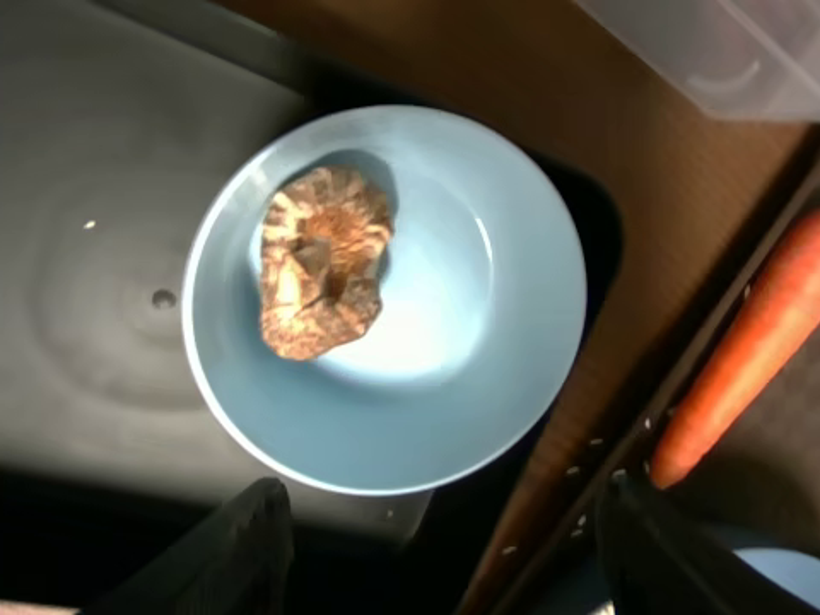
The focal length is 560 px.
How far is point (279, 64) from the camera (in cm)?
17.0
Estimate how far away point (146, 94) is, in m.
0.176
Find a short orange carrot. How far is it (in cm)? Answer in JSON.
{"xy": [810, 265], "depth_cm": 22.3}
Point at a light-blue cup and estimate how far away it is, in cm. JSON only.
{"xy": [378, 419], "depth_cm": 20.0}
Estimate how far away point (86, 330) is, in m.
0.190
